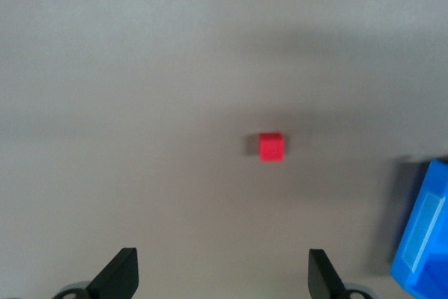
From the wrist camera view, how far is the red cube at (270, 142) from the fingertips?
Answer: About 28.3 cm.
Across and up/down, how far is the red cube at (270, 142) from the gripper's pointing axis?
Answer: 5.2 cm right and 6.1 cm up.
